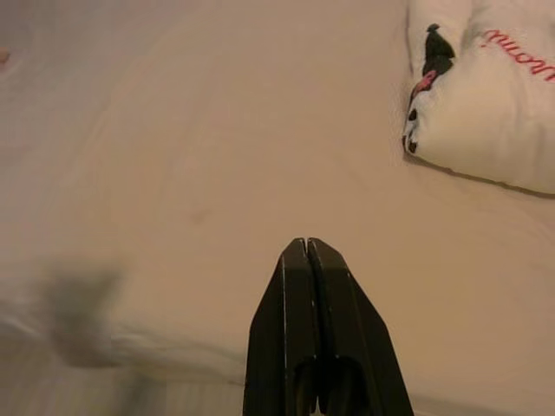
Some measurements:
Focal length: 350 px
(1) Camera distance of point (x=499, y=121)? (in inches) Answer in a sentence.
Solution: The depth of point (x=499, y=121) is 15.2 inches.
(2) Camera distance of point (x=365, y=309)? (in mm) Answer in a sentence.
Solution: Seen from the camera, point (x=365, y=309) lies at a depth of 78 millimetres.
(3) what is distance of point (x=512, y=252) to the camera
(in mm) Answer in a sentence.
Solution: Point (x=512, y=252) appears at a camera distance of 393 millimetres.
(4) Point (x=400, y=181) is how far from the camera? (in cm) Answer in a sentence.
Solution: The z-distance from the camera to point (x=400, y=181) is 44.4 centimetres.
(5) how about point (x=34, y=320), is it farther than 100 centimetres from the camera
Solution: No
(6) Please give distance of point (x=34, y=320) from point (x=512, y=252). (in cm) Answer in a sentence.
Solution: The direct distance between point (x=34, y=320) and point (x=512, y=252) works out to 55.9 centimetres.
